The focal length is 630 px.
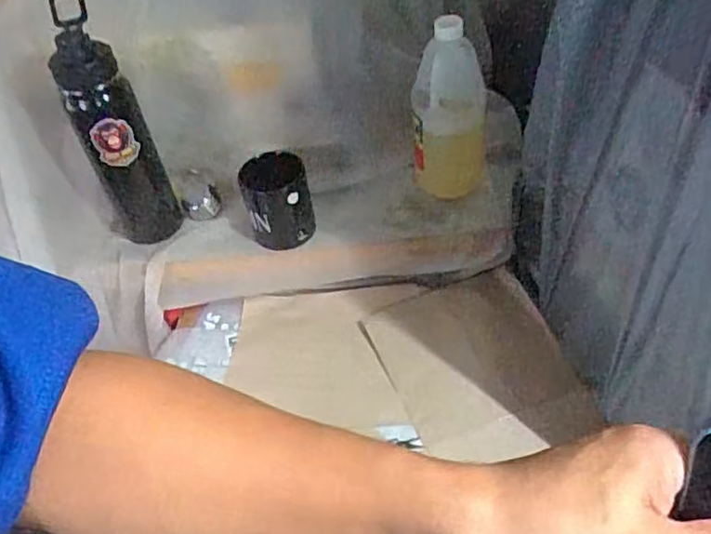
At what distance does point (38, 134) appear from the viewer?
0.83 m

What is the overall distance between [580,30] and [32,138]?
684 millimetres

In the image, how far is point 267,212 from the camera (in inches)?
31.01

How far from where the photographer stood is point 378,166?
0.91m

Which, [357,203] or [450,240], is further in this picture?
[357,203]

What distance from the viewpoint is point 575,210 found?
653 millimetres

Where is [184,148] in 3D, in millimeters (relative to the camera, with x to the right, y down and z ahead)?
(-238, -165, 881)

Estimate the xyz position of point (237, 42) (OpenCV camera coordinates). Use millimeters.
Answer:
(-154, -294, 828)

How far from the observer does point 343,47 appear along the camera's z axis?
0.87 metres

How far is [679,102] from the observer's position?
0.47m

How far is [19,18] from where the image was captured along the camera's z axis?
778 millimetres

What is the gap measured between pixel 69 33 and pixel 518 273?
2.002 feet

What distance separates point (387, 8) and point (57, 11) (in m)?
0.38

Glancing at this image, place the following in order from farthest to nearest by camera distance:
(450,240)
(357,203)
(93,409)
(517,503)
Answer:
(357,203) > (450,240) > (93,409) > (517,503)

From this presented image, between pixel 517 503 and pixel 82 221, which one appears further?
pixel 82 221

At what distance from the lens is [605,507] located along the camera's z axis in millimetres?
249

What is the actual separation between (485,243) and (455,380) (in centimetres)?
17.5

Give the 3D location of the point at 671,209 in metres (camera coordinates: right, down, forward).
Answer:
(0.241, -0.044, 0.484)

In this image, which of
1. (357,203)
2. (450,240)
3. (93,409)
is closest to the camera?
(93,409)

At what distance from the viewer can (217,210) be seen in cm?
86.8

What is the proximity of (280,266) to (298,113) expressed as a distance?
0.21 m

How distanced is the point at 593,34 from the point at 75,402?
1.593ft
